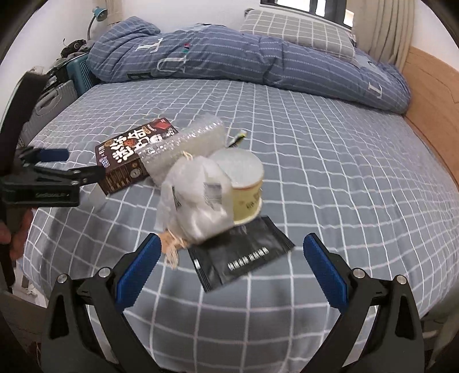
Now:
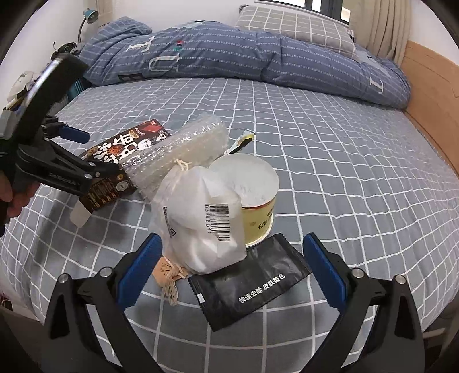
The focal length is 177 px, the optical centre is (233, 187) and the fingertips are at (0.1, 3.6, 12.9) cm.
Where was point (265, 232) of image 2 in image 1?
[253, 213]
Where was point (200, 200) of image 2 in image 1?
[201, 180]
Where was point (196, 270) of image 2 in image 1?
[195, 237]
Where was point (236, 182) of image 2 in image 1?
[229, 169]
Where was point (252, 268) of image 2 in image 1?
[240, 242]
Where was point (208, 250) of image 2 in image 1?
[205, 218]
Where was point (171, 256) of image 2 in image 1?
[175, 229]
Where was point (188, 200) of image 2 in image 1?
[191, 180]
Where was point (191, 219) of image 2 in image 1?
[193, 194]
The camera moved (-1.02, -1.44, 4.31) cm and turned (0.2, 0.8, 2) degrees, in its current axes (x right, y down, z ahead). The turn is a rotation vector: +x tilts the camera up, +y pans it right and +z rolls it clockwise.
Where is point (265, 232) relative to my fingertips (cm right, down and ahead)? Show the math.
In image 1: (253, 213)
Lens distortion: small
Corrected for the turn = (253, 213) rotated by (-0.2, -0.8, -2) degrees = (251, 213)
Disparity in y = 213 − 232 = -19 px
Pixels from centre = 213 − 187 = 26 px
Depth = (focal length × move down − pixels from centre × move ahead) / disparity = (177 × (-1.44) − 26 × 4.31) / (-19) = (-254.88 − 112.06) / (-19) = -366.94 / (-19) = 19.3 cm
Right of the camera ≈ 3.5 cm
Down from the camera ≈ 5.1 cm
From the fingertips = (right, down, depth) − fingertips = (3.5, 5.1, 19.3) − (0.1, 3.6, 12.9) = (3.4, 1.5, 6.4) cm
Would the fingertips close on that exact spot? no
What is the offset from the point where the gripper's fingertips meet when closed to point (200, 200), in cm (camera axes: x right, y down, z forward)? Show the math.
In image 1: (201, 180)
Lens distortion: small
Corrected for the turn = (201, 180) rotated by (-0.2, -0.8, -2) degrees = (198, 182)
Disparity in y = 182 − 200 = -18 px
Pixels from centre = 182 − 187 = -5 px
Depth = (focal length × move down − pixels from centre × move ahead) / disparity = (177 × (-1.44) − (-5) × 4.31) / (-18) = (-254.88 − (-21.55)) / (-18) = -233.33 / (-18) = 13.0 cm
Right of the camera = (x − centre x) × depth / focal length = (200 − 233) × 13.0 / 177 = -2.4 cm
Down from the camera = (y − centre y) × depth / focal length = (200 − 187) × 13.0 / 177 = 1.0 cm
From the fingertips = (right, down, depth) − fingertips = (-2.4, 1.0, 13.0) − (0.1, 3.6, 12.9) = (-2.5, -2.6, 0.1) cm
Would the fingertips close on that exact spot? no
